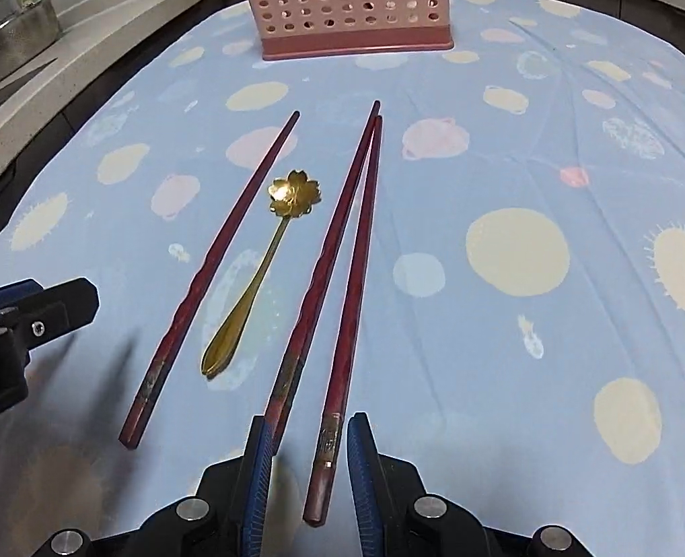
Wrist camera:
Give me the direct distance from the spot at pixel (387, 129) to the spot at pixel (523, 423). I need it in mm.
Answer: 192 mm
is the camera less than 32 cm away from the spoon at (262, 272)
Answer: Yes
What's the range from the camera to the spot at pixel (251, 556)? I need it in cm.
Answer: 6.5 cm
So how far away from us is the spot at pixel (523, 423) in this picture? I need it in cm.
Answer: 13.5 cm
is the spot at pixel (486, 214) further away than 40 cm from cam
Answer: No
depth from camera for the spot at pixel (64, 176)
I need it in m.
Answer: 0.305 m
